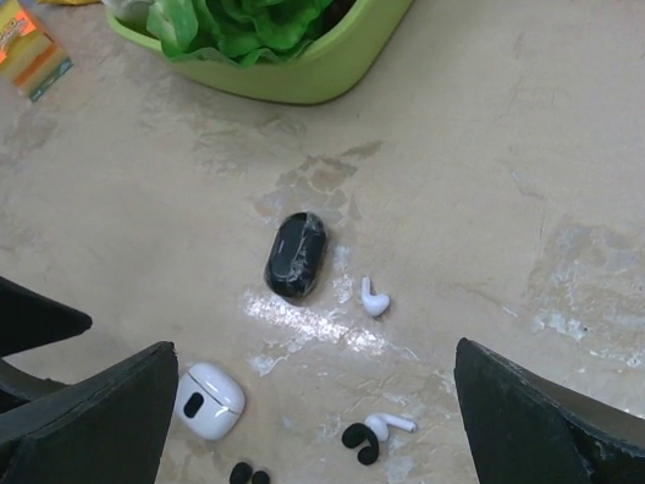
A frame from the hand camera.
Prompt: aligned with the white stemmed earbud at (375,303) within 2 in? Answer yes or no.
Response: No

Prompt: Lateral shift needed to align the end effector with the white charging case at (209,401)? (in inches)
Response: 2.9 in left

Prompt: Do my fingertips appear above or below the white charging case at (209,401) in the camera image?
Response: Above

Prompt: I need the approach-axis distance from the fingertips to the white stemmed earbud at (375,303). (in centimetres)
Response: Roughly 12.3 cm

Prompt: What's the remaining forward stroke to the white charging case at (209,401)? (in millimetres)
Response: Roughly 74 mm

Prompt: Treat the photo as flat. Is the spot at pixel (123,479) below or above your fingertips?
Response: Below

